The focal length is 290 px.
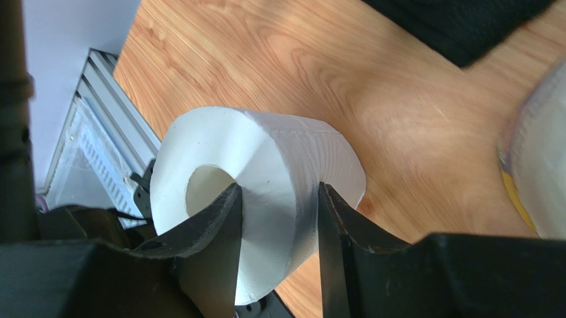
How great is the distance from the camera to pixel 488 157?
167mm

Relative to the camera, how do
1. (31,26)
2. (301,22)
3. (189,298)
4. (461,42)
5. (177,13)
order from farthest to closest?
(31,26)
(177,13)
(301,22)
(461,42)
(189,298)

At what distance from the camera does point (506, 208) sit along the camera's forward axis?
0.164m

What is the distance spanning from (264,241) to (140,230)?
0.525 feet

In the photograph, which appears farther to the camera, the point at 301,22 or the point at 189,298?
the point at 301,22

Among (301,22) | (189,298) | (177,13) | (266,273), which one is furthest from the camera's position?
(177,13)

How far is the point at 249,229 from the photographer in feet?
0.443

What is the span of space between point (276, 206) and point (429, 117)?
0.392ft

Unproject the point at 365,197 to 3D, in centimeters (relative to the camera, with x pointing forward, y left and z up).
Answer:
(20.6, -5.9, -2.7)

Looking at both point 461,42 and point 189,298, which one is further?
point 461,42

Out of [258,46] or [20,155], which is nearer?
[20,155]

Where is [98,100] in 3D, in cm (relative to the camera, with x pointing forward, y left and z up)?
(38.2, 25.0, 7.9)

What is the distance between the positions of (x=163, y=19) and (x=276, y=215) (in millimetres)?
285

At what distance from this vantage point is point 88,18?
1.186 ft

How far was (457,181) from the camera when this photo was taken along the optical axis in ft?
0.577

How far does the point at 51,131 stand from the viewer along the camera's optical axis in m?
0.435

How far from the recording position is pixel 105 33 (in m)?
0.382

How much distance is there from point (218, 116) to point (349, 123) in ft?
0.344

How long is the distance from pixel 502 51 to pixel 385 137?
0.257ft

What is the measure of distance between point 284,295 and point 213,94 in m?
0.194

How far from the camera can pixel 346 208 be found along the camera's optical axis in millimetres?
105

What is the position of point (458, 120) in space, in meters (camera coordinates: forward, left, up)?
(0.174, -0.106, 0.023)

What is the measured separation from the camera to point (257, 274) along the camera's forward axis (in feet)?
0.444
